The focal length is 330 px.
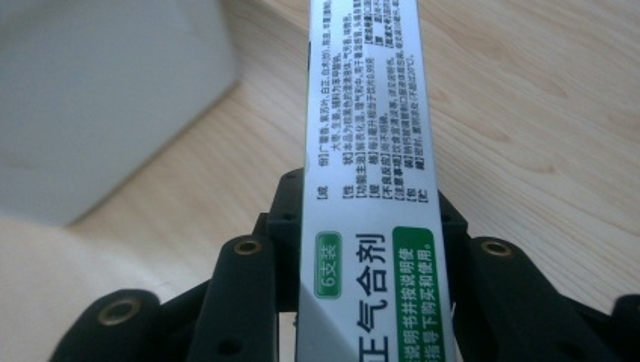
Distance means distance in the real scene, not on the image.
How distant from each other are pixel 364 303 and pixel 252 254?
2.6 cm

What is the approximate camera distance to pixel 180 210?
0.206 m

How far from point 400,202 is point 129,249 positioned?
7.34 inches

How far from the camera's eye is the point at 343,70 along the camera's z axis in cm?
8.7

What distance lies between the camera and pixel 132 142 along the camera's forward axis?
0.193m

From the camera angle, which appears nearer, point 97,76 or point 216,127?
point 97,76

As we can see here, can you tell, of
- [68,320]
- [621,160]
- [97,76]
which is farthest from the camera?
[621,160]

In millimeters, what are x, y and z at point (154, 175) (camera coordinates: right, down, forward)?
(-109, -3, 216)

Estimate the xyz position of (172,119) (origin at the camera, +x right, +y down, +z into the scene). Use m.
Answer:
(-0.093, -0.038, 0.207)

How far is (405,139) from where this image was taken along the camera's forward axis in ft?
0.262

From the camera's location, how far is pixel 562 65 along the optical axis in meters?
0.240

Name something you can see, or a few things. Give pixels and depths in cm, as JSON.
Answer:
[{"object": "carton", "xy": [369, 187], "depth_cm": 7.5}]

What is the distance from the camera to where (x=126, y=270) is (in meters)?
0.193

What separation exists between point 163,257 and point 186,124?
0.286ft

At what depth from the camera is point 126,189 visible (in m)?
0.213

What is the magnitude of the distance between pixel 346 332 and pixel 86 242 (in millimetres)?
203

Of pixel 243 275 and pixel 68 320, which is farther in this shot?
pixel 68 320

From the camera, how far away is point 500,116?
0.225 m
